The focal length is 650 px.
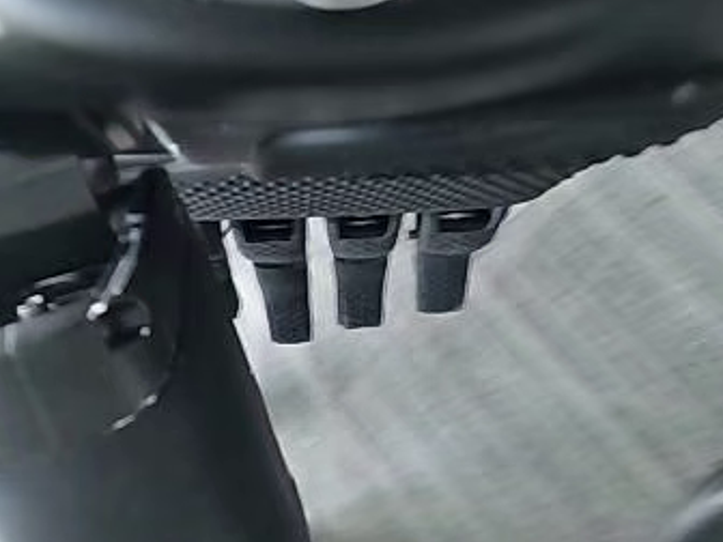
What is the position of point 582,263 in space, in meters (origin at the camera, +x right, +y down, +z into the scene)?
(0.209, -0.003, 0.669)

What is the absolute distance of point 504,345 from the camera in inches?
27.34

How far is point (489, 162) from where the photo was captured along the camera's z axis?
0.218ft

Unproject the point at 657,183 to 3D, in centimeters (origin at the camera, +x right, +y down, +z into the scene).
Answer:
(26.2, -7.3, 64.6)

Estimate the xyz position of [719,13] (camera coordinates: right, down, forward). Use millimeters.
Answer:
(26, -18, 56)

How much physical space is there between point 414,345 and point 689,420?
272 mm

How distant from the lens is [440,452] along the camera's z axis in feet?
2.335

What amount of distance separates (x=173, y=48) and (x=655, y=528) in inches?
26.90

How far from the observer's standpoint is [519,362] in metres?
0.686

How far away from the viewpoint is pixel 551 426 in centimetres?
66.5

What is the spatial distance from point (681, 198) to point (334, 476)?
0.457 metres

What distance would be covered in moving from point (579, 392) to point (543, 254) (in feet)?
0.463

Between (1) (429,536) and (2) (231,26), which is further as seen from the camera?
(1) (429,536)

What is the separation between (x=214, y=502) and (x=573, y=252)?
25.49 inches

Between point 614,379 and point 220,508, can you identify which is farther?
point 614,379

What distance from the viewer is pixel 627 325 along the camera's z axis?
64.6 centimetres

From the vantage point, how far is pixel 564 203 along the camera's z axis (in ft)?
2.236

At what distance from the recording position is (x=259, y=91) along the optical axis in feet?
0.177

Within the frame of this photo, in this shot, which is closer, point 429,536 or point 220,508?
point 220,508

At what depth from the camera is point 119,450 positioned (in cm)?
5.8
